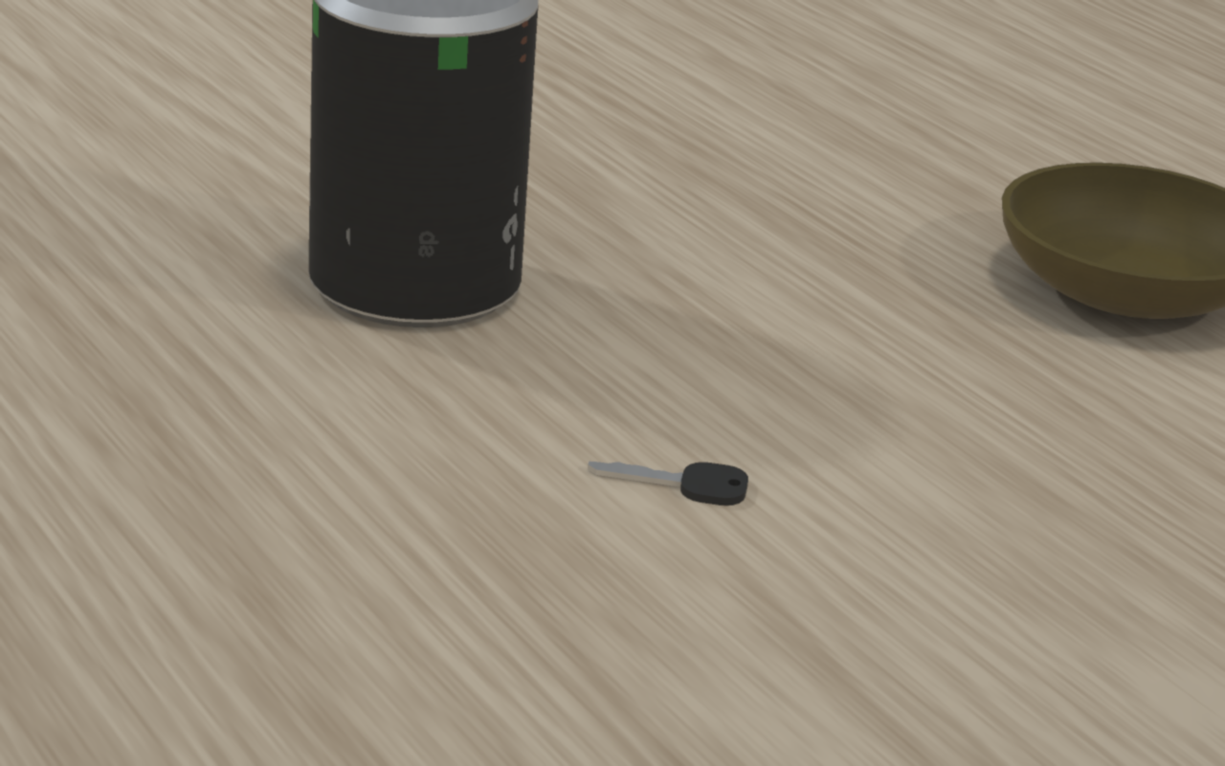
Find the depth of the surface at column 402, row 146. (in centimeters) A rough figure will do. Tell me briefly.
Maybe 77cm.
Compute the depth difference, the bowl at column 1122, row 236 minus the can at column 419, row 156. (in centimeters) A rough figure will do. Tell me briefly.
Roughly 13cm farther from the camera.
Is the key at column 690, row 481 less than 48cm from the camera? (Y/N)
N
Work out how far the surface at column 398, row 301 is from the key at column 690, row 481. (in centimeters) A rough figure will do. Tell me briefly.
Looks like 13cm.
